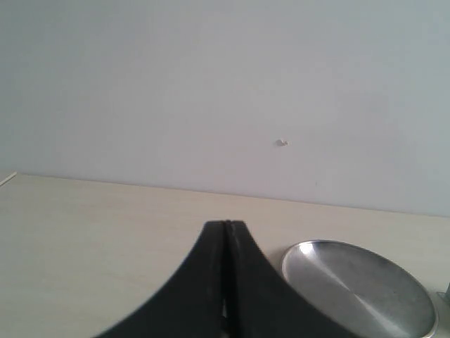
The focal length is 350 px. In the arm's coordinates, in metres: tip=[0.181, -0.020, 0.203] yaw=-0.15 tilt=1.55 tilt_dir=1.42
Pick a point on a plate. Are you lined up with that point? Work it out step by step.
Plate: pixel (358, 289)
Where the gripper would land, going straight down: below the picture
Gap right in the picture ≈ 0.214 m
Gap up in the picture ≈ 0.274 m
Picture right, in the arm's axes = (cos(yaw), sin(yaw)) = (cos(-0.15), sin(-0.15)) = (0.989, -0.149)
Picture up, in the arm's axes = (-sin(yaw), cos(yaw)) = (0.149, 0.989)
Move = gap right · picture right + gap up · picture up = 0.214 · (0.989, -0.149) + 0.274 · (0.149, 0.989) = (0.252, 0.239) m
New position = tip + move = (0.181, -0.020) + (0.252, 0.239) = (0.433, 0.219) m
Distance to move = √(0.252² + 0.239²) = 0.347 m
Lined up (within 0.02 m)? 0.347 ≥ 0.02, so no
